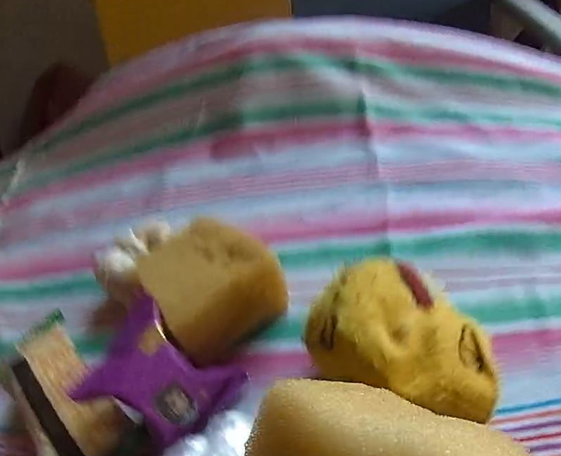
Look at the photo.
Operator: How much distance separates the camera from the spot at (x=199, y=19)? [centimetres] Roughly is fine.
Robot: Approximately 77 centimetres.
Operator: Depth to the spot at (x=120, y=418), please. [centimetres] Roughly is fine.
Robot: I'd say 17 centimetres.
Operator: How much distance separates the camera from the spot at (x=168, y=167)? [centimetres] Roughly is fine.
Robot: The depth is 33 centimetres.
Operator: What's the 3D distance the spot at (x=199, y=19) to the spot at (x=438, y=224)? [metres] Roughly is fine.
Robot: They're about 0.72 metres apart.
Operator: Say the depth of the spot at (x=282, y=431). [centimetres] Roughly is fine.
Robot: 9 centimetres from the camera.
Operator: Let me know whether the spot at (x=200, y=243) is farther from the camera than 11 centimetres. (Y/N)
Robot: Y
